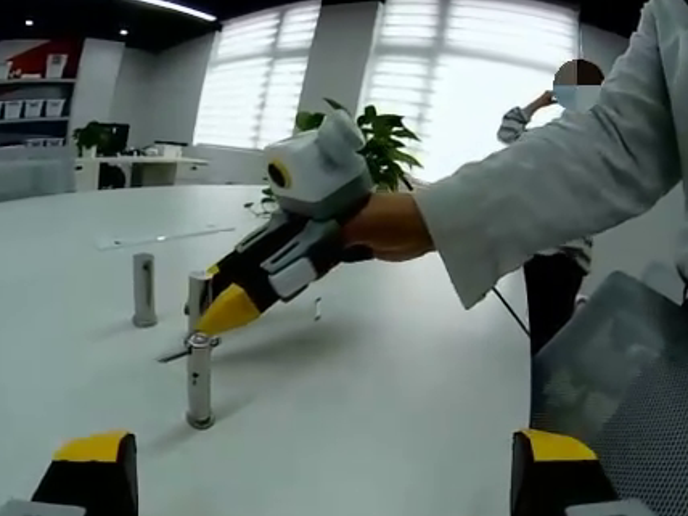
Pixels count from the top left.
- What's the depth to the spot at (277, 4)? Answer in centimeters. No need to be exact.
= 302
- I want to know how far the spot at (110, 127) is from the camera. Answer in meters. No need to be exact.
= 2.79
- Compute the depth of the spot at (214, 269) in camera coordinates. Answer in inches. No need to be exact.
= 11
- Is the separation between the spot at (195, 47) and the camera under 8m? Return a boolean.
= true
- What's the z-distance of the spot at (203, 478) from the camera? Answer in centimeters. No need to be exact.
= 14
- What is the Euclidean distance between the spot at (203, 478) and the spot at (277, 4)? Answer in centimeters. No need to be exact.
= 423
